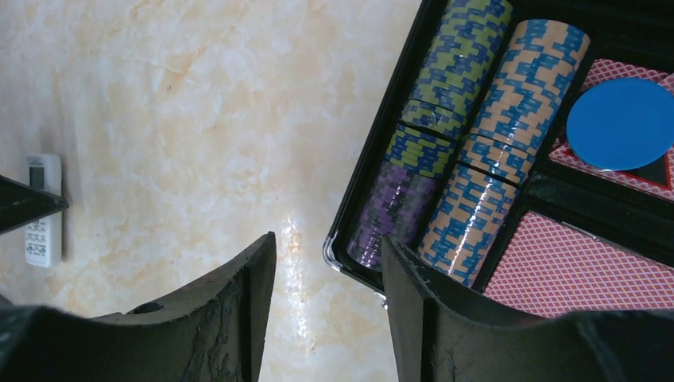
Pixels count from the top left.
How far apart are the jaw tips and the remote? No need to be exact. Reply in plain English. That's about 42 centimetres.
